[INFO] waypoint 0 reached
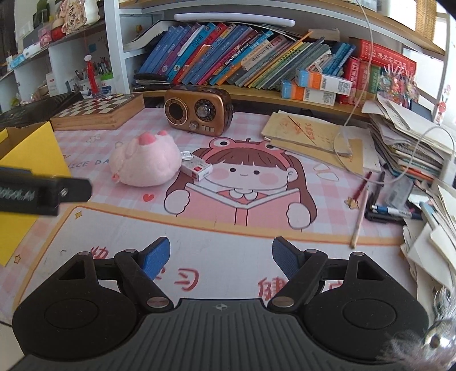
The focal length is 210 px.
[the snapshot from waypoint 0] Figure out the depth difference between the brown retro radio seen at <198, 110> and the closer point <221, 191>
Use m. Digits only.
0.078
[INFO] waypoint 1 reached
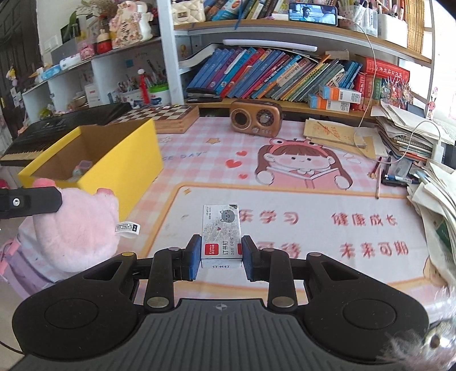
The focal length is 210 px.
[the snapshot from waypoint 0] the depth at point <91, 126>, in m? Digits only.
0.466
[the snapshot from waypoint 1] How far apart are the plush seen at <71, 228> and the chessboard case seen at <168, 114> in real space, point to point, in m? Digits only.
0.554
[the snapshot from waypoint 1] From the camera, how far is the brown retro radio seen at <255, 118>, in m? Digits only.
0.528
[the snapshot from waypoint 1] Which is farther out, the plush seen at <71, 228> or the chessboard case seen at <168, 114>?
chessboard case
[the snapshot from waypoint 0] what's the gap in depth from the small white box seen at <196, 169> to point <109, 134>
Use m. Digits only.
0.137
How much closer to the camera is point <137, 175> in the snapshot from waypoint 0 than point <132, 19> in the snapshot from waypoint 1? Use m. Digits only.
0.234
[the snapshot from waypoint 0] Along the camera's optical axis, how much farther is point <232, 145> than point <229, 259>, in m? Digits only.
0.172
